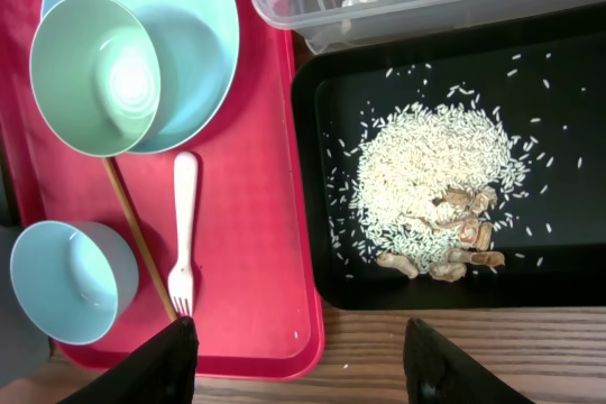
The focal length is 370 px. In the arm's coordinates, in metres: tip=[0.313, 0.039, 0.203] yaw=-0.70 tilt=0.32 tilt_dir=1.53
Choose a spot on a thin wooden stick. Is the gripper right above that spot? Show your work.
Thin wooden stick: pixel (137, 230)
Going straight down, the gripper lands at: (352, 200)
Error right in the picture: about -0.204 m
Error up in the picture: about -0.039 m
Picture right, in the arm's axes = (cos(yaw), sin(yaw)) = (cos(-0.70), sin(-0.70)) = (0.765, -0.644)
Picture up, in the arm's axes = (-sin(yaw), cos(yaw)) = (0.644, 0.765)
Move = error right * picture right + error up * picture up = -0.204 * (0.765, -0.644) + (-0.039) * (0.644, 0.765) = (-0.181, 0.102) m
Goal = tip + move = (0.313, 0.039) + (-0.181, 0.102) = (0.132, 0.141) m
Distance to move = sqrt((-0.181)^2 + 0.102^2) = 0.208 m
Lined up (within 0.02 m)? 0.208 >= 0.02, so no
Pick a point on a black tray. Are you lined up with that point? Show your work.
Black tray: pixel (598, 205)
Going straight down, the gripper lands at: (352, 200)
Error right in the picture: about 0.174 m
Error up in the picture: about 0.004 m
Picture right, in the arm's axes = (cos(yaw), sin(yaw)) = (cos(-0.70), sin(-0.70)) = (0.765, -0.644)
Picture up, in the arm's axes = (-sin(yaw), cos(yaw)) = (0.644, 0.765)
Move = error right * picture right + error up * picture up = 0.174 * (0.765, -0.644) + 0.004 * (0.644, 0.765) = (0.136, -0.109) m
Goal = tip + move = (0.313, 0.039) + (0.136, -0.109) = (0.449, -0.070) m
Distance to move = sqrt(0.136^2 + (-0.109)^2) = 0.174 m
Lined up (within 0.02 m)? 0.174 >= 0.02, so no
